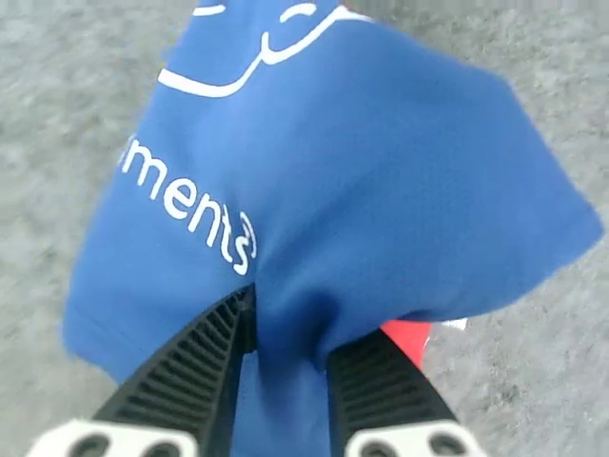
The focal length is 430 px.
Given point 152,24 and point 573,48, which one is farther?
point 573,48

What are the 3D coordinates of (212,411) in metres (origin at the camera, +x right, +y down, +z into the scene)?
(-0.020, 0.036, 0.084)

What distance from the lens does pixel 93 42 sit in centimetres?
24.5

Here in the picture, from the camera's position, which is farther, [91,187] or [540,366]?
[540,366]

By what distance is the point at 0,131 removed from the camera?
0.239 meters

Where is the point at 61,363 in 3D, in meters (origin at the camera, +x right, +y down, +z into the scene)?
(-0.145, 0.077, 0.246)

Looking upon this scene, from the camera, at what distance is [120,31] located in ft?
0.812

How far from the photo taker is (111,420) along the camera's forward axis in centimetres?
7.8

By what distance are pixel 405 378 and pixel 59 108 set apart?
24.4cm

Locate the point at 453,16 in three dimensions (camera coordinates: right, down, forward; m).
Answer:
(0.091, -0.139, 0.282)

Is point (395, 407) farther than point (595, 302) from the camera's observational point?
No

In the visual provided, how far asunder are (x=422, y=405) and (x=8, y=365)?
25.3cm

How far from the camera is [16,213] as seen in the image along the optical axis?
241mm

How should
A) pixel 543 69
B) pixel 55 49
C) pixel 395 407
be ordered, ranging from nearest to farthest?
pixel 395 407
pixel 55 49
pixel 543 69

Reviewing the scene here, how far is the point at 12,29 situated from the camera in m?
0.239

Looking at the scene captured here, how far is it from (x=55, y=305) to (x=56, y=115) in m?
0.108

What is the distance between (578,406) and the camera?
1.001 feet

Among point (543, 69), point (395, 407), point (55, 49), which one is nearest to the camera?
point (395, 407)

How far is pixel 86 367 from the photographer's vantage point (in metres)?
0.249

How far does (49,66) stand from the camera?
0.794 ft

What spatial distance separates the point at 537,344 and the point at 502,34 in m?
0.212

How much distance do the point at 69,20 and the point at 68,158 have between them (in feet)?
0.257
